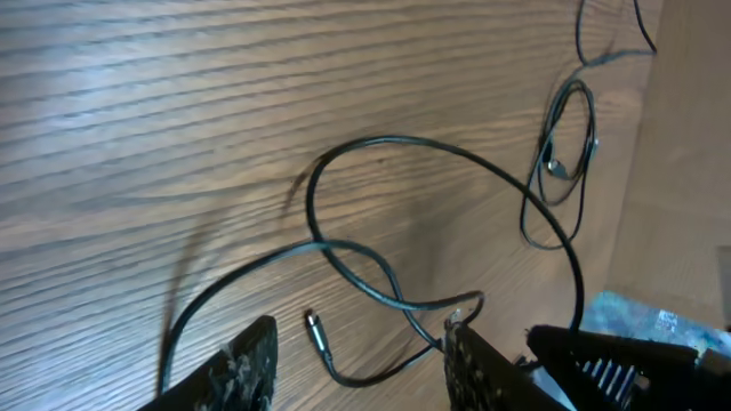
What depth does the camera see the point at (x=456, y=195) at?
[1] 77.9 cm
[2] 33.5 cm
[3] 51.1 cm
[2] 33.5 cm

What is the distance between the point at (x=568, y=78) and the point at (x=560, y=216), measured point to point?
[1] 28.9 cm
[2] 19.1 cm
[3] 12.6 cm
[2] 19.1 cm

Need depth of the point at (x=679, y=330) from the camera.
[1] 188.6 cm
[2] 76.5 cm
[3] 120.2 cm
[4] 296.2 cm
[2] 76.5 cm

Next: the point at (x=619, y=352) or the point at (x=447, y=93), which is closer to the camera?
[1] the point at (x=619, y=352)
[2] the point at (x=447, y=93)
[1] the point at (x=619, y=352)

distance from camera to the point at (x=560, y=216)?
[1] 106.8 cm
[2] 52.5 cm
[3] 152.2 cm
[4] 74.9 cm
[2] 52.5 cm

